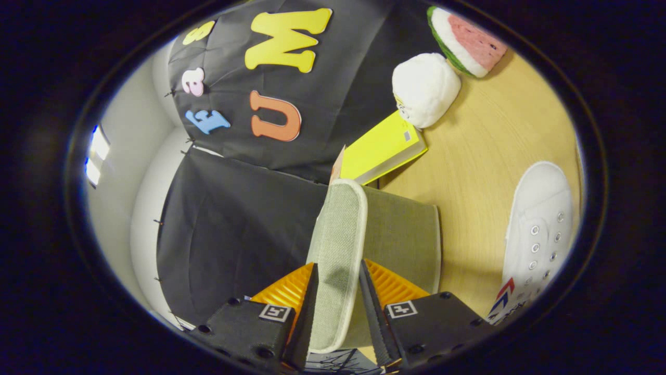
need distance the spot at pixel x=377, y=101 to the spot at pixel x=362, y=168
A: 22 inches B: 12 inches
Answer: B: 12 inches
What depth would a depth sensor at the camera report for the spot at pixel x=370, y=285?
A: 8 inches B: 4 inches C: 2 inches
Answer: B: 4 inches
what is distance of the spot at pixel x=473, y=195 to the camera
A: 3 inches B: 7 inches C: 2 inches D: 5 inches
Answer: B: 7 inches
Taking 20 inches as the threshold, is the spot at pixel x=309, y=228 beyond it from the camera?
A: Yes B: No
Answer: A: Yes
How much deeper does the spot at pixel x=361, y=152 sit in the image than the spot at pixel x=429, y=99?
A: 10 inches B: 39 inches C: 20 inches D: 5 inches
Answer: A: 10 inches
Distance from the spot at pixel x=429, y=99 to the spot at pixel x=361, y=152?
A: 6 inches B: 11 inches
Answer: B: 11 inches
